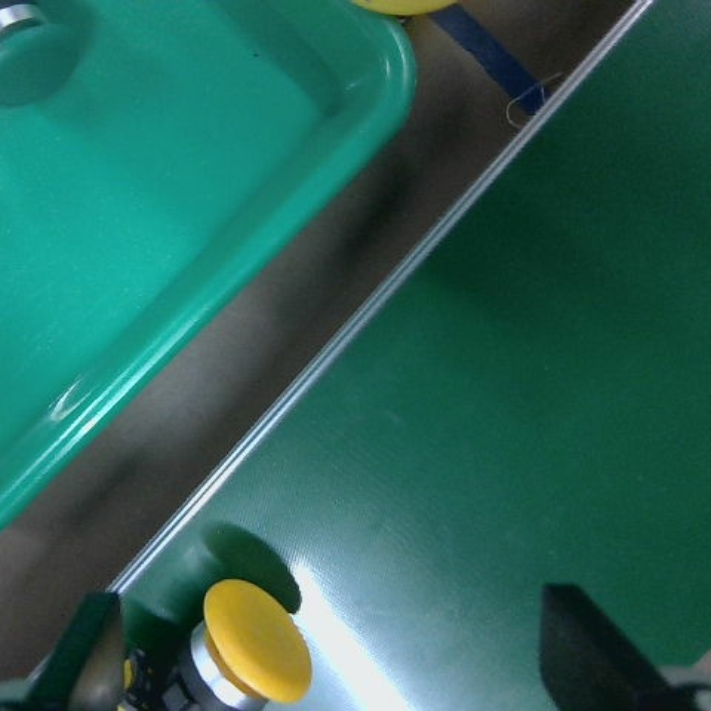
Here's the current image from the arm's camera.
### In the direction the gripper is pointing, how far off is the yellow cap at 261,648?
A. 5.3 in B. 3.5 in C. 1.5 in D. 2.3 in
C. 1.5 in

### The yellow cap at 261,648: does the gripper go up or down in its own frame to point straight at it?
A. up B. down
B. down

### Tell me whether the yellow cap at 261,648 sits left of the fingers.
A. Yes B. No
A. Yes

